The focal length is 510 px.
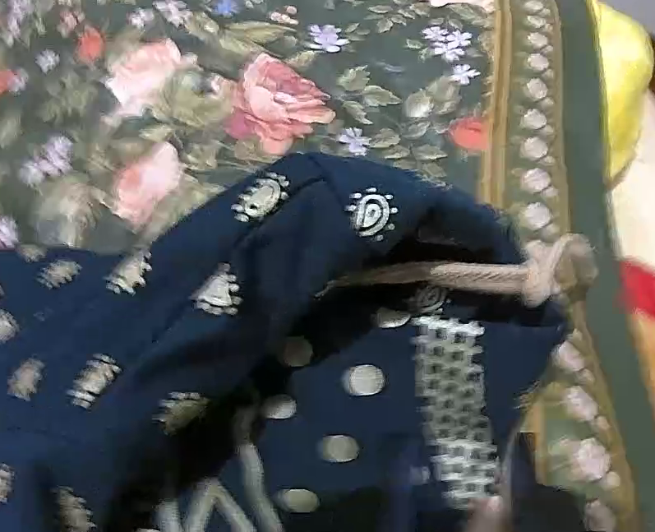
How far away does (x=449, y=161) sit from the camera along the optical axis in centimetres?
20.9

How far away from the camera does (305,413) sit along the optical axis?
0.382 feet

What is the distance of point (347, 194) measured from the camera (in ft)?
0.345

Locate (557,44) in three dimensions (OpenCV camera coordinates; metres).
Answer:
(0.117, -0.125, 0.236)

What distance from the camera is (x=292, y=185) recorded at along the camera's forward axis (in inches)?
4.11

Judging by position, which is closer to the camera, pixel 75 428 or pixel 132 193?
pixel 75 428

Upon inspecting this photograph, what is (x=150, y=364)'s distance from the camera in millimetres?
93

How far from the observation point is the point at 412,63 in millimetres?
233

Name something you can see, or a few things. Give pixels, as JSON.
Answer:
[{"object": "beige knotted cord", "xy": [521, 276]}]

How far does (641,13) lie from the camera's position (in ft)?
3.780

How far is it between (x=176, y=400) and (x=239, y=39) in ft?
0.639

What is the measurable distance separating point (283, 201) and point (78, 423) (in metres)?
0.062

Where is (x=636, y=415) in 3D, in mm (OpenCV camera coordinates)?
(97, 47, 134)

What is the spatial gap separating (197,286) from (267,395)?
0.036m

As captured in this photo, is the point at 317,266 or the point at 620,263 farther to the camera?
the point at 620,263

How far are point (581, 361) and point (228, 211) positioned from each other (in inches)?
4.67

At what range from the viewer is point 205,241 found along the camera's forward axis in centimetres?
10.0

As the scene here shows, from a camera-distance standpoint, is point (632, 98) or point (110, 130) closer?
point (110, 130)
